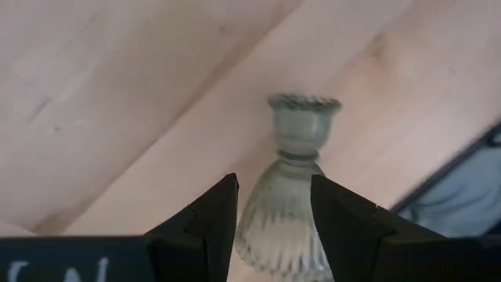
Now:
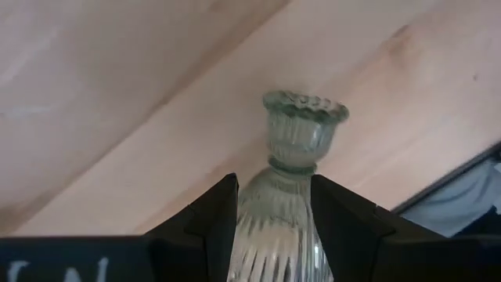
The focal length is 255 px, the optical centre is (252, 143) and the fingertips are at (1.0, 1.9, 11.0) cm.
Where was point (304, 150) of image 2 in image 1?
[306, 140]
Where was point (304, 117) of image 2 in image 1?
[304, 109]
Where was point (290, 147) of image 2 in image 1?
[294, 139]
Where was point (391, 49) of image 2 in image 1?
[372, 54]
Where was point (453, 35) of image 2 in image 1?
[425, 37]
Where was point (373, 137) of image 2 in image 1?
[367, 131]
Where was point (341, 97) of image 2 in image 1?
[336, 95]
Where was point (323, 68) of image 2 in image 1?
[317, 71]
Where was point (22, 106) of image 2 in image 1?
[71, 121]
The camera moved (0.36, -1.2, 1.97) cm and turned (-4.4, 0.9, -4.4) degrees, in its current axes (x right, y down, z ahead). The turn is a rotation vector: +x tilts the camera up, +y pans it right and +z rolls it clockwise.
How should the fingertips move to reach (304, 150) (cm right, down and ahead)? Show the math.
Match in image 1: (306, 140)
Lens distortion: small
Without the rotation = (306, 140) rotated by (4.4, -0.9, 4.4) degrees = (303, 124)
Parallax in y = 124 − 150 = -26 px
Pixels from centre = 124 − 143 = -19 px
Depth = (focal length × move down − pixels from centre × move ahead) / parallax = (255 × (-1.2) − (-19) × 1.97) / (-26) = (-306 − (-37.43)) / (-26) = -268.57 / (-26) = 10.3 cm
Right of the camera = (x − centre x) × depth / focal length = (304 − 252) × 10.3 / 255 = 2.1 cm
Down from the camera = (y − centre y) × depth / focal length = (150 − 143) × 10.3 / 255 = 0.3 cm
Offset = (right, down, depth) − fingertips = (2.1, 0.3, 10.3) − (1.0, 1.9, 11.0) = (1.1, -1.6, -0.7) cm
Between the fingers? maybe
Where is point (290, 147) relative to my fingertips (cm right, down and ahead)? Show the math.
Match in image 1: (294, 139)
Lens distortion: small
Without the rotation = (294, 139) rotated by (4.4, -0.9, 4.4) degrees = (291, 122)
Parallax in y = 122 − 147 = -25 px
Pixels from centre = 122 − 143 = -21 px
Depth = (focal length × move down − pixels from centre × move ahead) / parallax = (255 × (-1.2) − (-21) × 1.97) / (-25) = (-306 − (-41.37)) / (-25) = -264.63 / (-25) = 10.6 cm
Right of the camera = (x − centre x) × depth / focal length = (290 − 252) × 10.6 / 255 = 1.6 cm
Down from the camera = (y − centre y) × depth / focal length = (147 − 143) × 10.6 / 255 = 0.2 cm
Offset = (right, down, depth) − fingertips = (1.6, 0.2, 10.6) − (1.0, 1.9, 11.0) = (0.6, -1.7, -0.4) cm
Between the fingers? maybe
